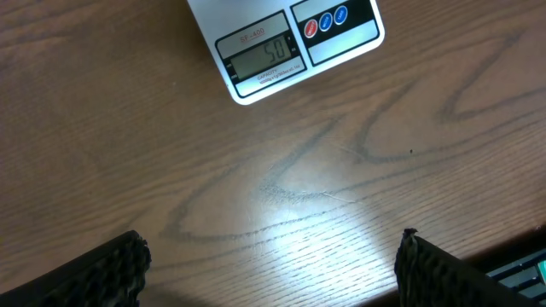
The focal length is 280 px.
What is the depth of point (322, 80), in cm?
27.0
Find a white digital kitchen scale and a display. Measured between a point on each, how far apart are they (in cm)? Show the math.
White digital kitchen scale: pixel (277, 39), depth ≈ 24.6 cm
Display: pixel (270, 54), depth ≈ 24.8 cm
Difference across the image ≈ 1.4 cm
Depth difference = 24.8 − 24.6 = 0.2 cm
Distance = √(difference across the image² + depth difference²) = √(1.4² + 0.2²) = 1.4 cm
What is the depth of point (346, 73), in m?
0.269
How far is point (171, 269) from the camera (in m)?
0.295
